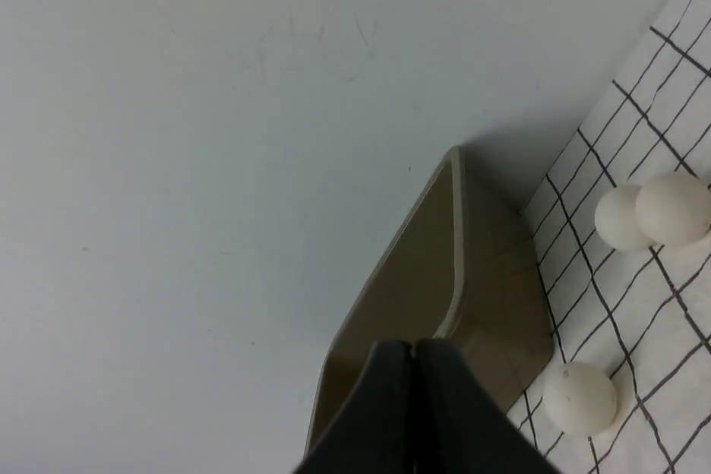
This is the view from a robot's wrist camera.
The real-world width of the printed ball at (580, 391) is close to 0.040 metres.
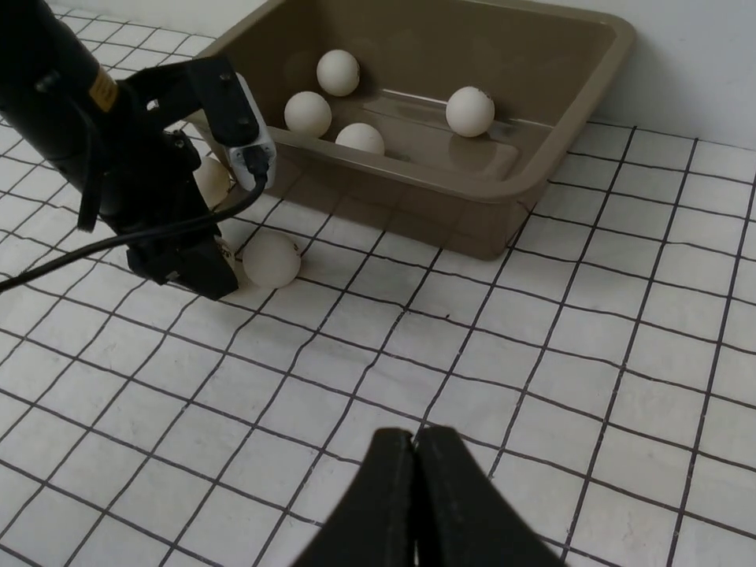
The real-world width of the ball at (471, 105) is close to 0.041 metres.
